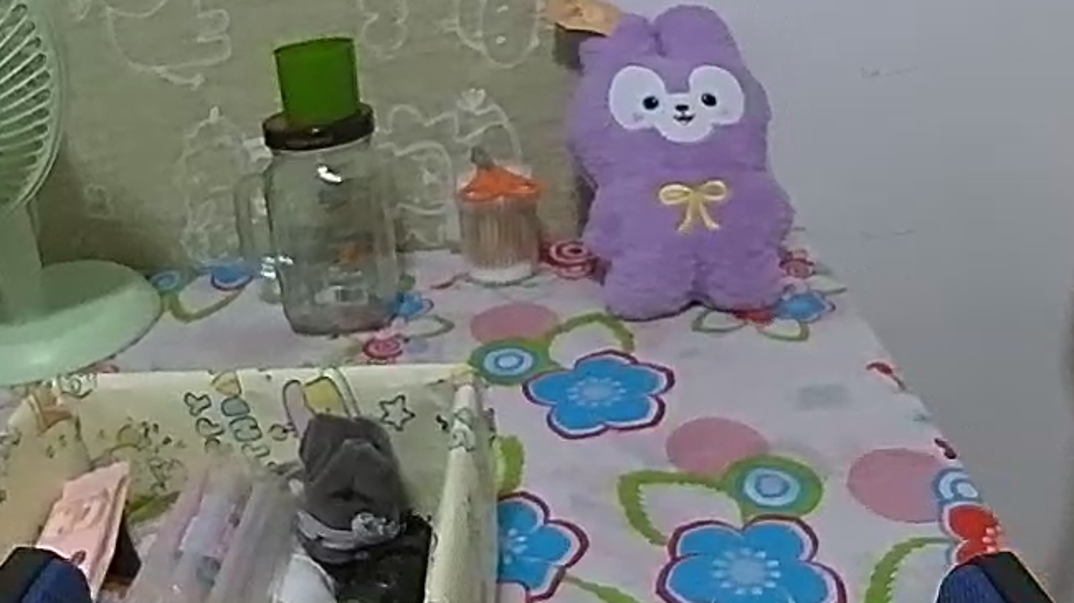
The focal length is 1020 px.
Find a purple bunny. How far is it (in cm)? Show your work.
Position in the image: (681, 172)
Edges: (582, 182), (770, 152)
Size in the image = √((770 − 582)² + (182 − 152)²) = 190 px
Actual size ≈ 12.8 cm
Distance from the camera = focal length × actual size / size in the image = 1020 × 12.8 / 190 = 68.7 cm
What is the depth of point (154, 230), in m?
0.790
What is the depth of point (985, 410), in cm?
86.9
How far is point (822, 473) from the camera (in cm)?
48.2
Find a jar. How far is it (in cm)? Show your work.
Position in the image: (331, 230)
Edges: (301, 41), (345, 335)
Size in the image = √((345 − 301)² + (335 − 41)²) = 297 px
Actual size ≈ 19.3 cm
Distance from the camera = focal length × actual size / size in the image = 1020 × 19.3 / 297 = 66.3 cm
